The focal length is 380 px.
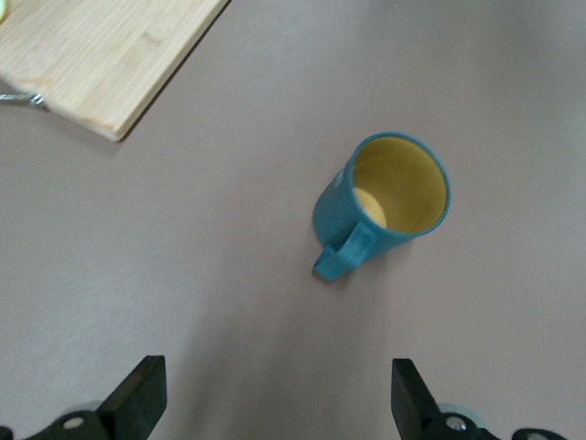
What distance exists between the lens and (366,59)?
42.9 centimetres

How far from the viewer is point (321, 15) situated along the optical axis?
433mm

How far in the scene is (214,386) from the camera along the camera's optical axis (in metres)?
0.285

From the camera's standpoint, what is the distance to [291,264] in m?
0.331

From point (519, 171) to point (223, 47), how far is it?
35.8cm

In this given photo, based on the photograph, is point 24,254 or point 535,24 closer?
point 24,254

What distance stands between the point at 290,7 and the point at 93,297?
35.5cm

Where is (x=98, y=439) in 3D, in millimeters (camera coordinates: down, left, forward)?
(55, 49, 97)

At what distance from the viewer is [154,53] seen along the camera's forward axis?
0.342 m

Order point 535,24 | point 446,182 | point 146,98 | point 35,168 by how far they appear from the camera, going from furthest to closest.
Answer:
1. point 535,24
2. point 146,98
3. point 35,168
4. point 446,182

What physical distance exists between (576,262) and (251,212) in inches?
14.48

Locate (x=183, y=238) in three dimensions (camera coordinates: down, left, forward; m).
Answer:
(0.015, 0.089, 0.314)

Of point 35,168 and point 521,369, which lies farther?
point 521,369

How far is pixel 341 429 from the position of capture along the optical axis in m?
0.299

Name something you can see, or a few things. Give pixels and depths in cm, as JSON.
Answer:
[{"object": "cup", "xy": [384, 201], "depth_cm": 34.8}]

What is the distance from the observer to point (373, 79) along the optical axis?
0.423 meters

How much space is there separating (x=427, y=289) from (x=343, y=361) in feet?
0.350

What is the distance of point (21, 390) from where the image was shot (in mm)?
255
